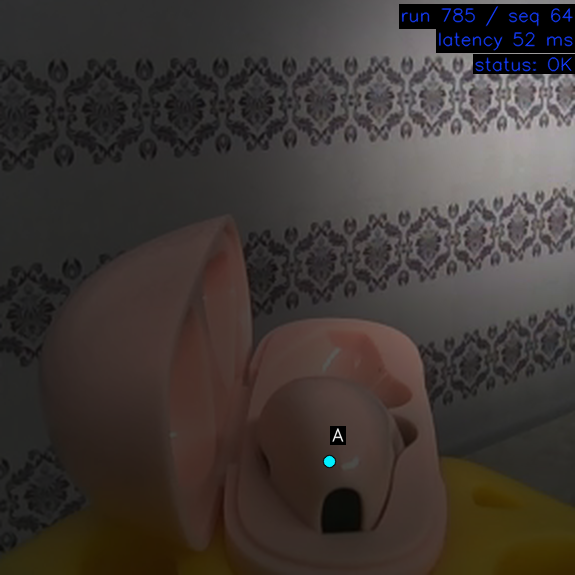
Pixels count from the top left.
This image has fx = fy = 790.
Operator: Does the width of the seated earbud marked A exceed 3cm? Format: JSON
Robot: {"result": false}
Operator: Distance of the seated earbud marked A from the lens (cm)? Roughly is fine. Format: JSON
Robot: {"result_cm": 7}
